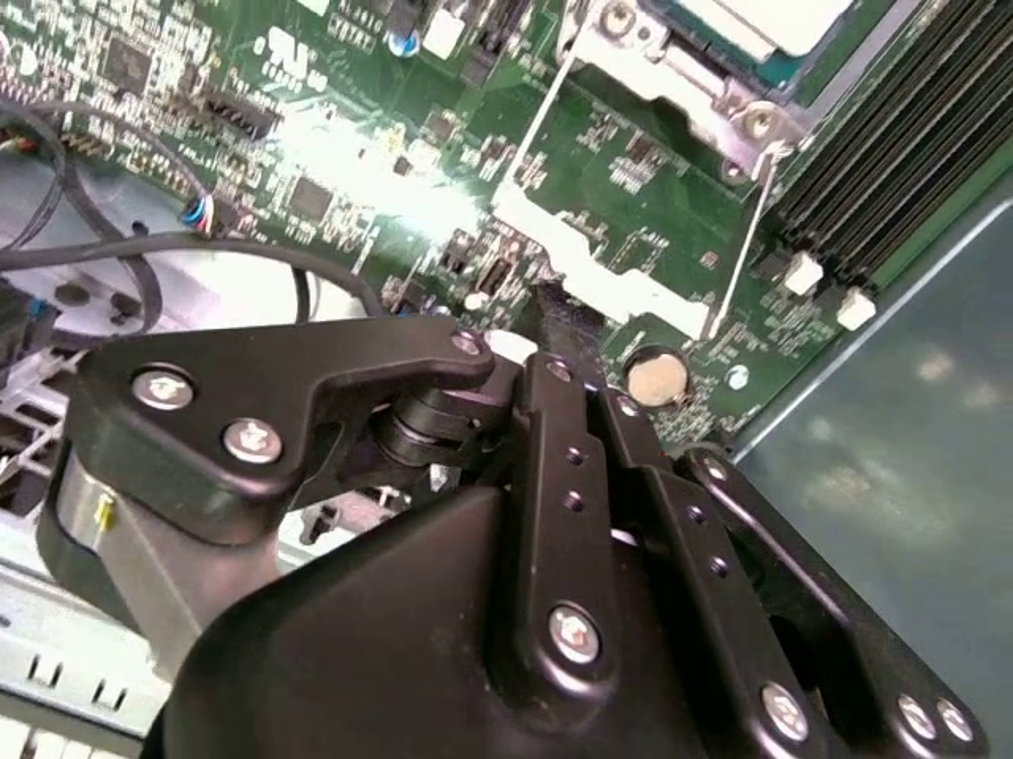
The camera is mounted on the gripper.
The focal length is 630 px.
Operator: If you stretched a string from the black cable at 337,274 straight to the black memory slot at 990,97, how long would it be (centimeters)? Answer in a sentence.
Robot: The distance is about 18.3 cm.
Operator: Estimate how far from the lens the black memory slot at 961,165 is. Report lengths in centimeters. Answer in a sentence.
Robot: It's roughly 16.8 cm from the lens.
